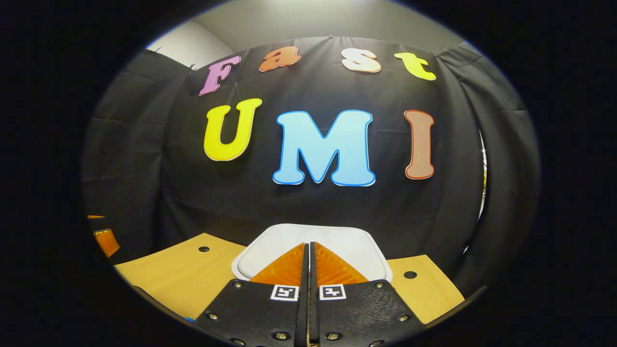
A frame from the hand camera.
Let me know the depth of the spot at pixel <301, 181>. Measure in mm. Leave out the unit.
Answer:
506
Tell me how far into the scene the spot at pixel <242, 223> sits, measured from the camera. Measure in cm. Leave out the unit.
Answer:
59.5
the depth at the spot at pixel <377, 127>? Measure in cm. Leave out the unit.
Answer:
46.2
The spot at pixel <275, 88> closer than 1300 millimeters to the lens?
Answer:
yep
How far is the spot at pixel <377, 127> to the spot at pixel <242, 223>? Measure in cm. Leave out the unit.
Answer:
67.8
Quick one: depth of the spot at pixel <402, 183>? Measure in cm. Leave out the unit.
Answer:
47.8
